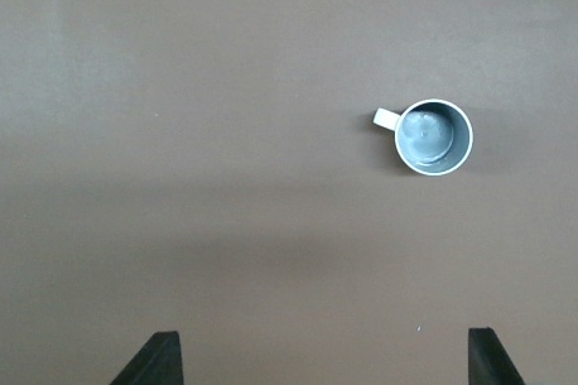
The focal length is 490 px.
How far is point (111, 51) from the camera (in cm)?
62.0
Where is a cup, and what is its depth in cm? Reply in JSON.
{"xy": [433, 131], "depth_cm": 61.2}
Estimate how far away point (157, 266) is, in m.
0.65
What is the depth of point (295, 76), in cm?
61.4
